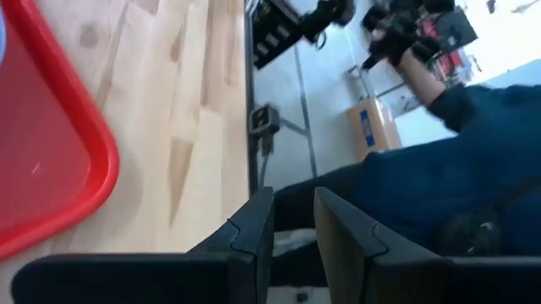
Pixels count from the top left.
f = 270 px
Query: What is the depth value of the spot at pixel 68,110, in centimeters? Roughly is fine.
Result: approx. 27 centimeters
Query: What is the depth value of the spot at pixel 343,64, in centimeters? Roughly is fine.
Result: approx. 406 centimeters
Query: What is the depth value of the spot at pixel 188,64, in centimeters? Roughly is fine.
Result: approx. 43 centimeters
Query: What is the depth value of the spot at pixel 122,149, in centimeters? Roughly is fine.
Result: approx. 31 centimeters
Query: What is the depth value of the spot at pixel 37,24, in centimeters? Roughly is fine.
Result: approx. 26 centimeters
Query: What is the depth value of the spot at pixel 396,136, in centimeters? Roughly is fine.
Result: approx. 336 centimeters
